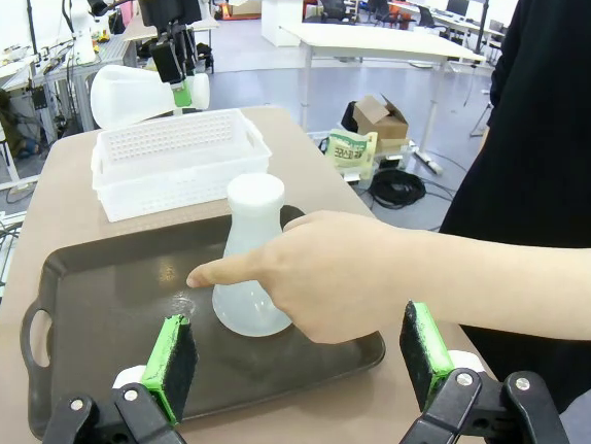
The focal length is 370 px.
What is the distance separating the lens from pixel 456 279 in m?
0.205

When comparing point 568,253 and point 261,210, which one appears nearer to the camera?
point 568,253

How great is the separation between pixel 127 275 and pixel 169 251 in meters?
0.069

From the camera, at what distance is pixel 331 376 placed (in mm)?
372

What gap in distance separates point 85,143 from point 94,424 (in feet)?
2.757

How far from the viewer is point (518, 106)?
367 millimetres

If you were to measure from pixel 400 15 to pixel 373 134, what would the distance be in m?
5.111

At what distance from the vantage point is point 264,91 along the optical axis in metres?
3.461

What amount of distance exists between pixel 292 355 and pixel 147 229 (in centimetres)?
29.9

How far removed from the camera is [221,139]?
0.742 m

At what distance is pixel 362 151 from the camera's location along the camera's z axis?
2005 mm

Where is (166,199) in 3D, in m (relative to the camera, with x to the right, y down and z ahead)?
(-0.201, -0.036, 0.561)

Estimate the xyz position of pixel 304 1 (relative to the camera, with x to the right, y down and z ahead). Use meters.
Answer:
(0.148, -3.529, 5.289)

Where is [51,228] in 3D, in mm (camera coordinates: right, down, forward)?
(-404, 8, 531)

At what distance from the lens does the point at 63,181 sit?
63.9 cm

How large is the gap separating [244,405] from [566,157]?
0.411 m

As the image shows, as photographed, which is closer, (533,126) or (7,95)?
(533,126)

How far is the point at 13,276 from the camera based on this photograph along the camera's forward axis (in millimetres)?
444

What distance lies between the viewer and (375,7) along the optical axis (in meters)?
5.800

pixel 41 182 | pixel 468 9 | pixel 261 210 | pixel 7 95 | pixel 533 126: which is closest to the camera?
pixel 261 210

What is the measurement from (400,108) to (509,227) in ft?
10.854

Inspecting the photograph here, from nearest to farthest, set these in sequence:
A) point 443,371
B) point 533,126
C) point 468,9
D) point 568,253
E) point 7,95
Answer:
point 443,371 < point 568,253 < point 533,126 < point 7,95 < point 468,9

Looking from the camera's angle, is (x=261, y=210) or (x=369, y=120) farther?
(x=369, y=120)
